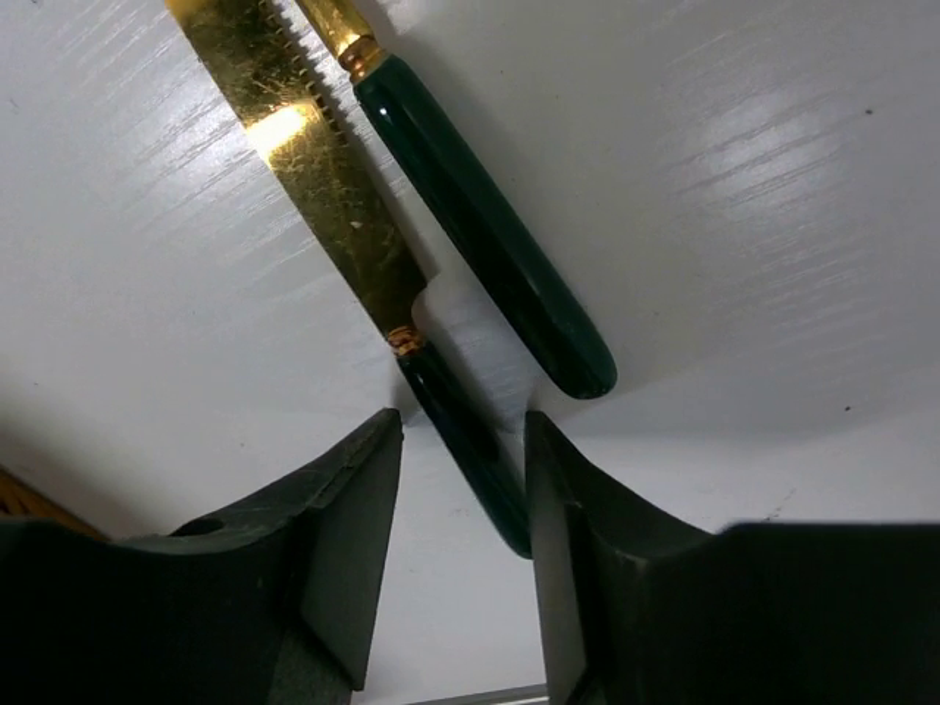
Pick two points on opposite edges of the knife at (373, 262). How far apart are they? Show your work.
Real span ≈ 1.5 cm
Opposite edges: (346, 279), (405, 243)
Span in pixels = sqrt((405 - 346)^2 + (279 - 243)^2) = 69 px
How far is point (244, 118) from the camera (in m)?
0.102
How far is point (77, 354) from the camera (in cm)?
14.9
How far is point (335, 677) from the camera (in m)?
0.088
